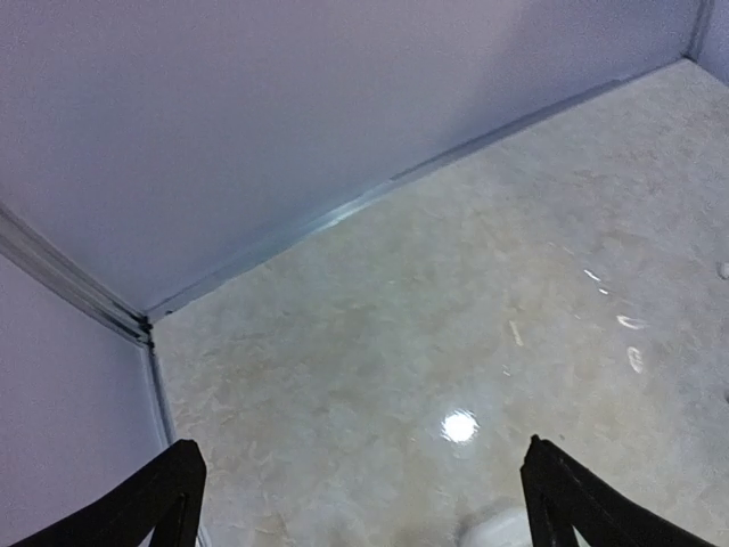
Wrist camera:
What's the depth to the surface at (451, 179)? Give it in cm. 47.0 cm
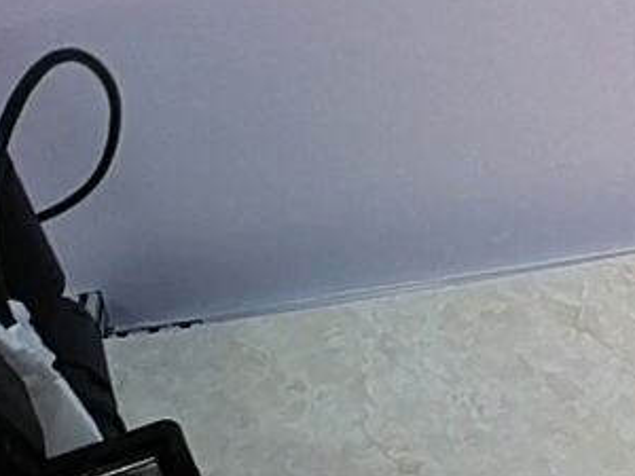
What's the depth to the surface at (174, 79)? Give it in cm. 54.6 cm
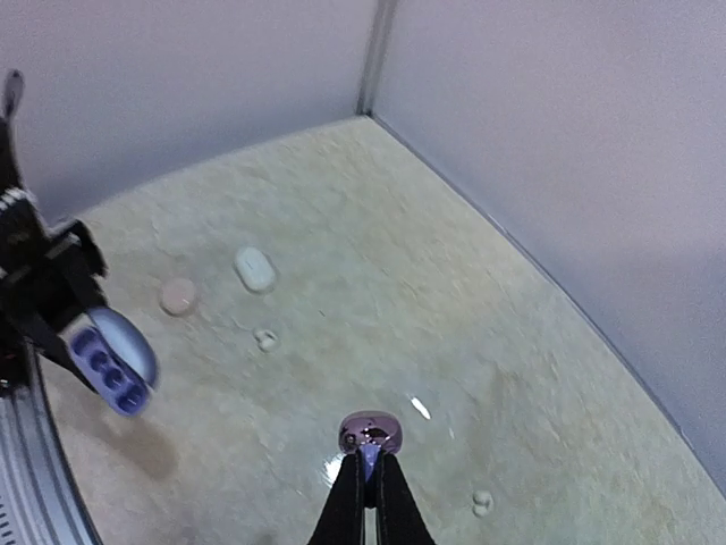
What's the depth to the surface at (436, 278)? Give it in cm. 54.4 cm
